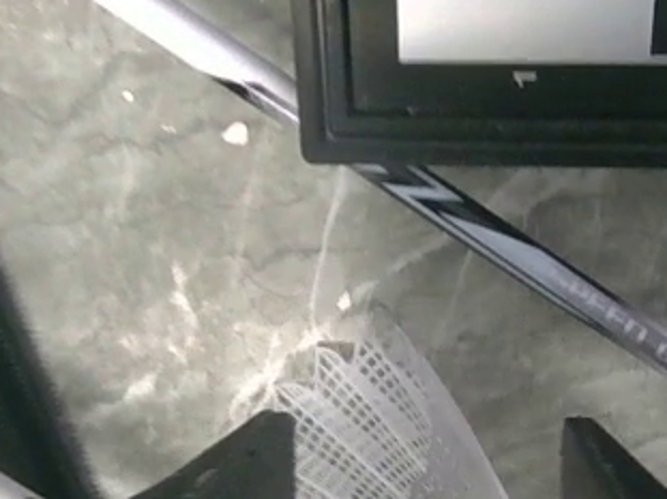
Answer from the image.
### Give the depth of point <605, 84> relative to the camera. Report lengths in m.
0.132 meters

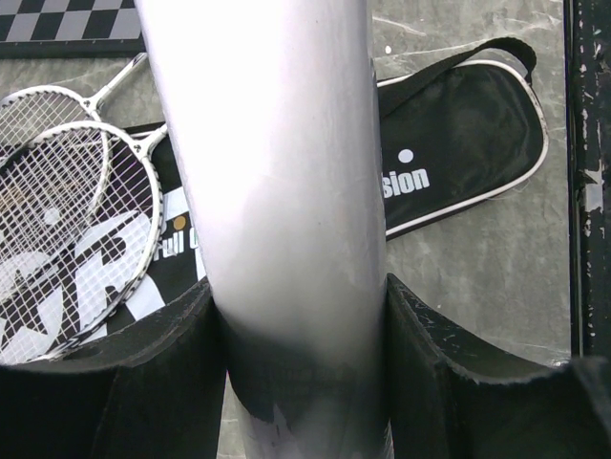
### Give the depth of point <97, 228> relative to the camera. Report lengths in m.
0.368 meters

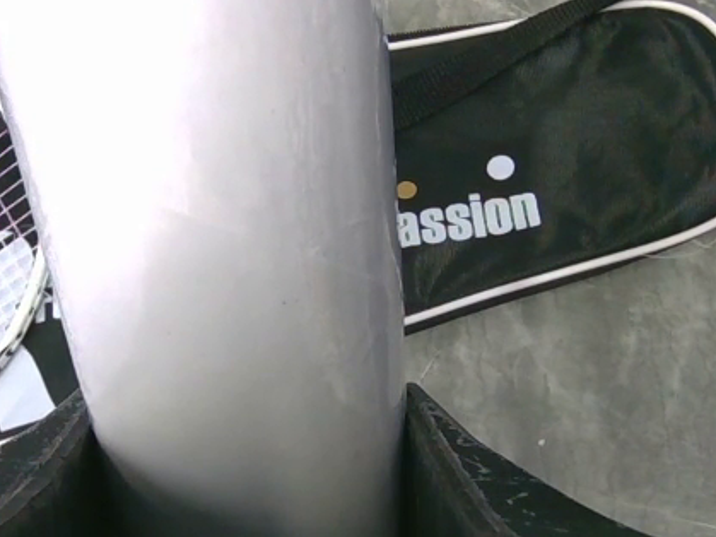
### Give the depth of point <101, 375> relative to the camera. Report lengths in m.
0.099 meters

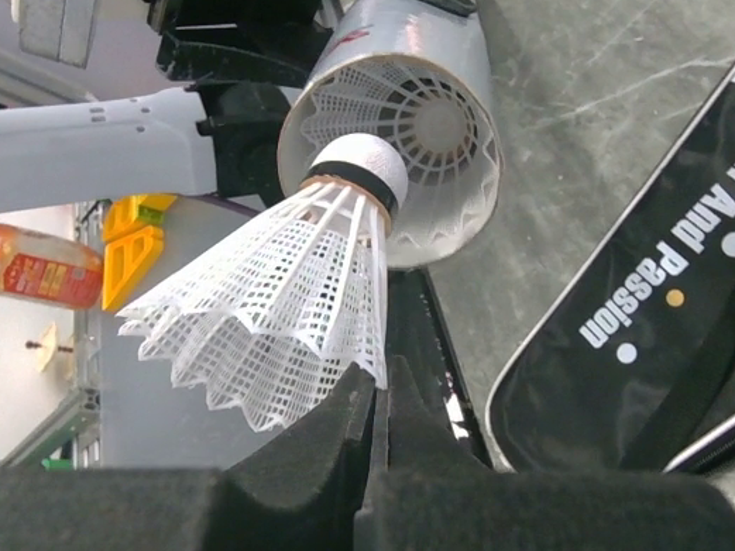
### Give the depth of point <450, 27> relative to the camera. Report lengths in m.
0.246 meters

